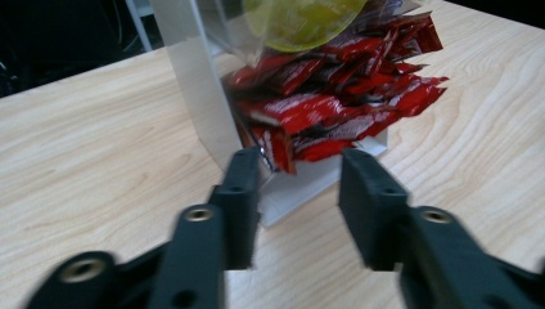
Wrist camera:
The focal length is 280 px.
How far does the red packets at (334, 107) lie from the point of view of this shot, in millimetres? Estimated at 136 mm.
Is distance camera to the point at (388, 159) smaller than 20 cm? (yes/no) No
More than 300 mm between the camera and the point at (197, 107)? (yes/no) No
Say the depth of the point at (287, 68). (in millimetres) 134 mm, roughly.
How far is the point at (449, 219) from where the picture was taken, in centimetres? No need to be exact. Estimated at 7 cm.
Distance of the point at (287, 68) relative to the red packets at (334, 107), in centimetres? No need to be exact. ~3 cm
